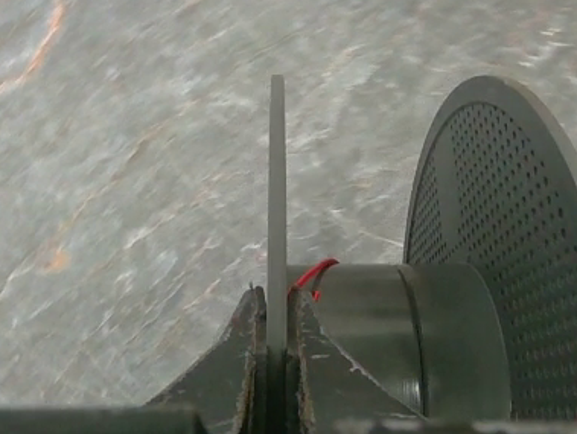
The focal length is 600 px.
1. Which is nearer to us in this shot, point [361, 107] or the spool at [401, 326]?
the spool at [401, 326]
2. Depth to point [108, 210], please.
414 mm
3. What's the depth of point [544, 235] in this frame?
146 mm
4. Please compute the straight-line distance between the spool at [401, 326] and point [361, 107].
282 mm
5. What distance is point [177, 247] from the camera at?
401 mm
